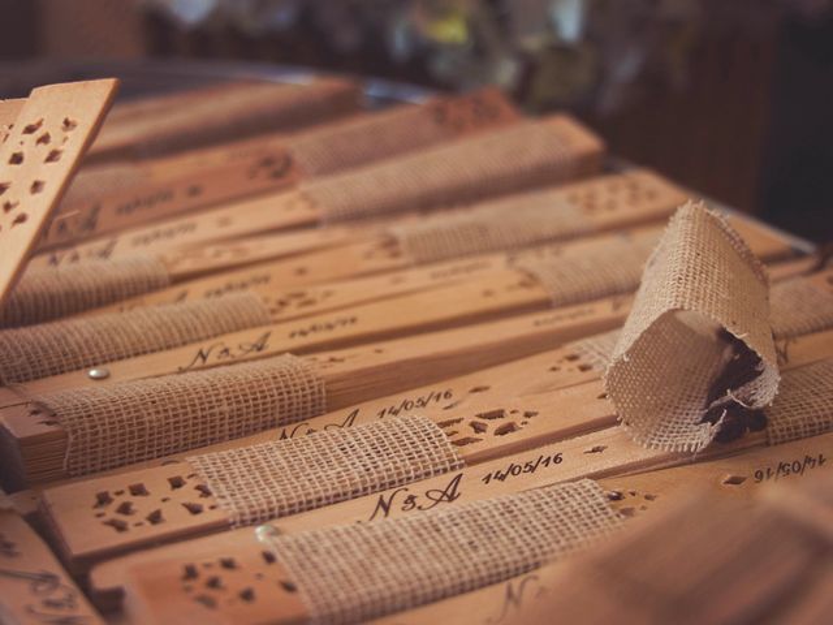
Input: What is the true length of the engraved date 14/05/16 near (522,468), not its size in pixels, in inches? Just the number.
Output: 0.8
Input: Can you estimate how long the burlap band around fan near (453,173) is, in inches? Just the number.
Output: 3.7
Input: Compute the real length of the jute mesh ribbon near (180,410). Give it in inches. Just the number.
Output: 2.5
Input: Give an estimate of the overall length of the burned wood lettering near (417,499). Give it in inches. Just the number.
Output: 0.8
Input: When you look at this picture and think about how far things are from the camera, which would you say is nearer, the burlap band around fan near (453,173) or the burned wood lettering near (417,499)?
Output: burned wood lettering
